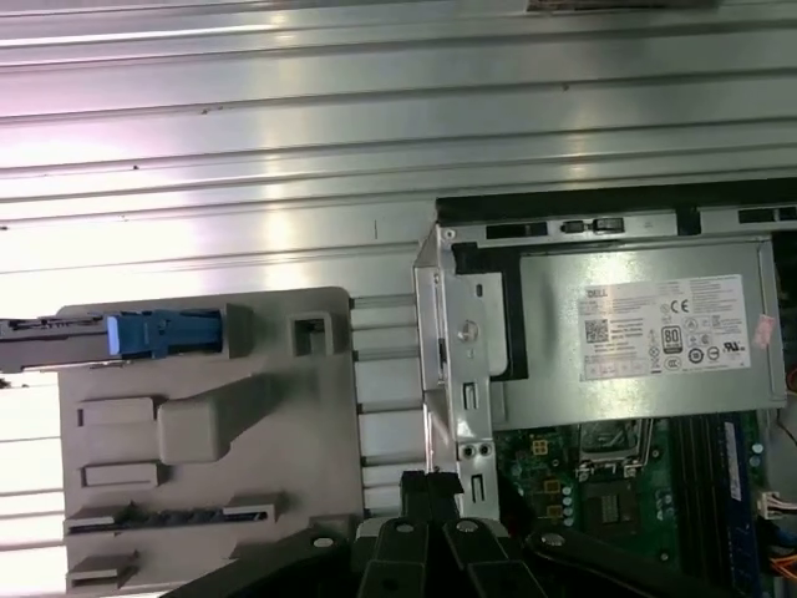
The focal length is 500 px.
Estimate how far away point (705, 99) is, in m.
0.39
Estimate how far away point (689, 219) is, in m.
0.21
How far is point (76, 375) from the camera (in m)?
0.36
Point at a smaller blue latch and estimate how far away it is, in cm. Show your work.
Pixel: (158, 333)
Edges: (164, 310), (164, 356)
Size in the image = 356 − 310 = 46 px
True size ≈ 2.3 cm
Depth = focal length × true size ÷ size in the image = 500 × 2.3 ÷ 46 = 25.0 cm
